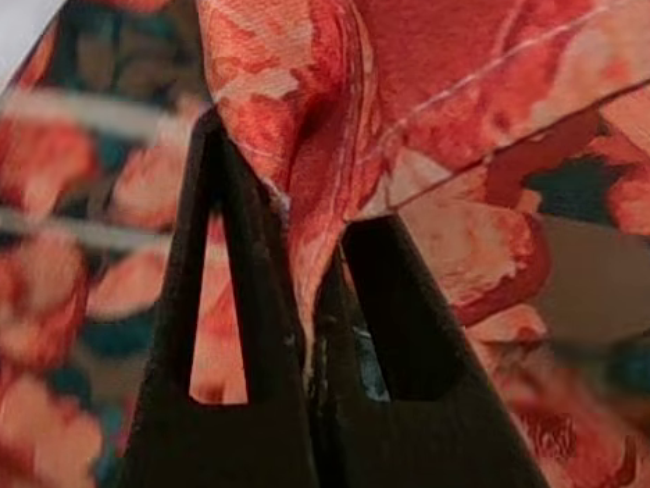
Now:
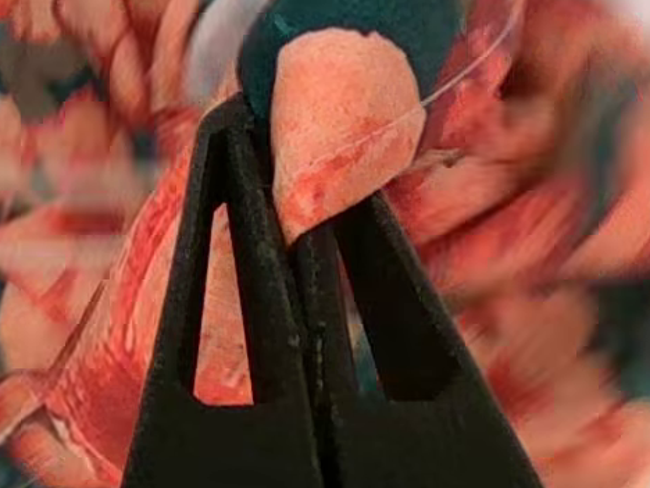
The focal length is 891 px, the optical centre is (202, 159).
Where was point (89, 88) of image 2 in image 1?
hidden
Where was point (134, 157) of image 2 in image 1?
hidden
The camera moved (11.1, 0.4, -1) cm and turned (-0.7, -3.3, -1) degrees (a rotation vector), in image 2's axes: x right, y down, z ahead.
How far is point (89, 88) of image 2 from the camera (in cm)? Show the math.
Same point in image 1: hidden, so can't triangulate
Depth by eye ≈ 42.6 cm
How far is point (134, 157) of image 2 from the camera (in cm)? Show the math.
Same point in image 1: hidden, so can't triangulate
Depth by eye ≈ 41.0 cm
